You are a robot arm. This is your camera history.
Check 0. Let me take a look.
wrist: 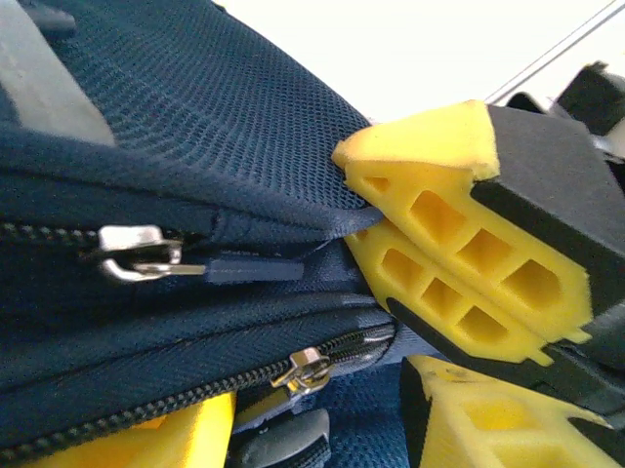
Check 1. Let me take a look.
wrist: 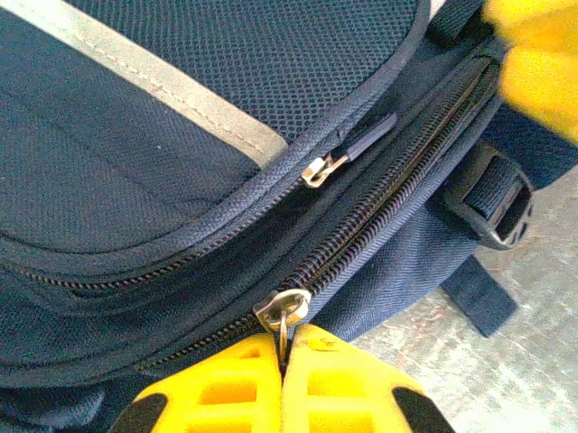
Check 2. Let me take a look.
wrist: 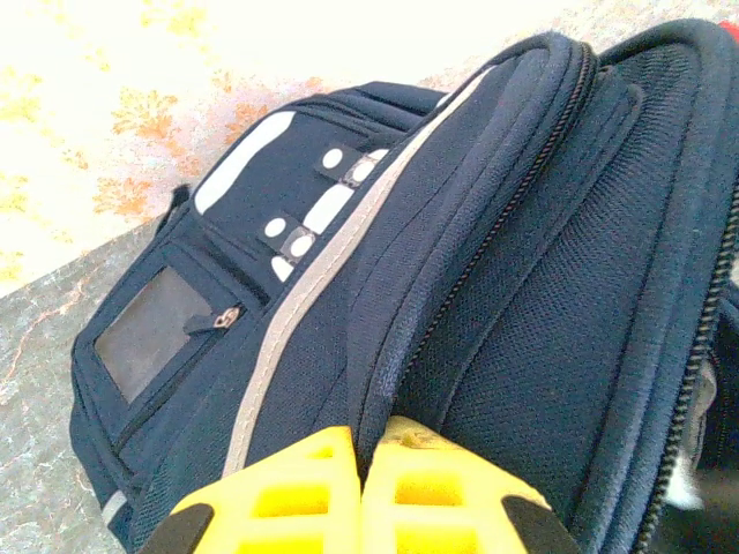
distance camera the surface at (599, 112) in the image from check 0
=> Relative to the camera, the surface at (599, 112) in the image from check 0 sits at a depth of 13.7 cm.
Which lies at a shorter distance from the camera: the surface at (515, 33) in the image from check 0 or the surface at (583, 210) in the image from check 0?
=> Of the surface at (515, 33) in the image from check 0 and the surface at (583, 210) in the image from check 0, the camera is closer to the surface at (583, 210) in the image from check 0.
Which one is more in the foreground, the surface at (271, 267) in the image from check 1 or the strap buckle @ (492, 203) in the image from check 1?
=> The nearer to the camera, of the surface at (271, 267) in the image from check 1 and the strap buckle @ (492, 203) in the image from check 1, is the surface at (271, 267) in the image from check 1.
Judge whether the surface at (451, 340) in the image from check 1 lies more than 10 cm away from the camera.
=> Yep.
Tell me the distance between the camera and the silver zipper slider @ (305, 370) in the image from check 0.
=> From where the picture was taken, the silver zipper slider @ (305, 370) in the image from check 0 is about 8.6 cm away.
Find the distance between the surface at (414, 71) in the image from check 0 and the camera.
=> The z-distance from the camera to the surface at (414, 71) in the image from check 0 is 60.3 cm.
